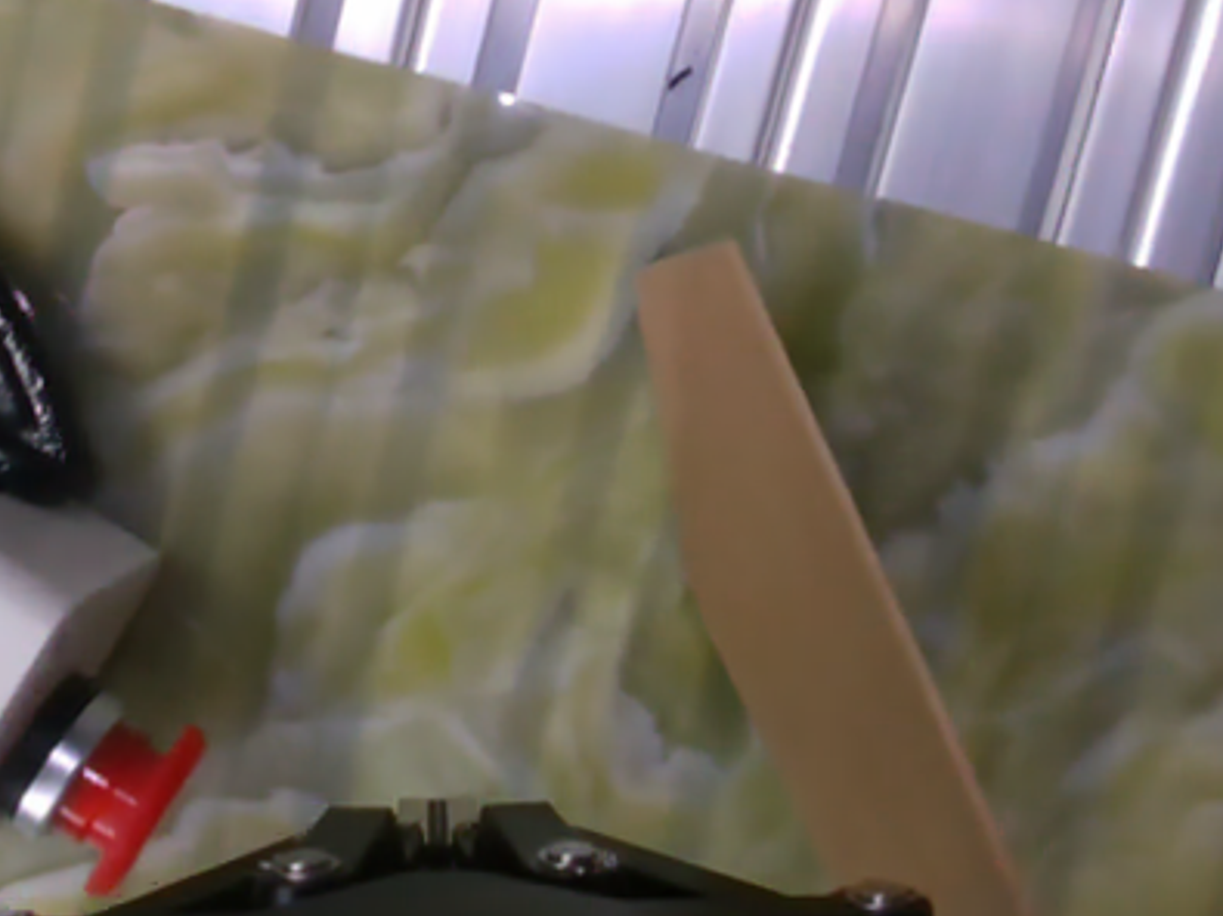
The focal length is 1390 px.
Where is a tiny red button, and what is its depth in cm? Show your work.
Position in the image: (122, 793)
Edges: (79, 770), (155, 819)
Apparent span = √((155 - 79)² + (819 - 770)²) = 90 px
Real span ≈ 1.7 cm
Depth = focal length × real span / apparent span = 1390 × 1.7 / 90 = 26.3 cm
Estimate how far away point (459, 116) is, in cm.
29.7
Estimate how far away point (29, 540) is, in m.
0.251
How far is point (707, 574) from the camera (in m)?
0.289
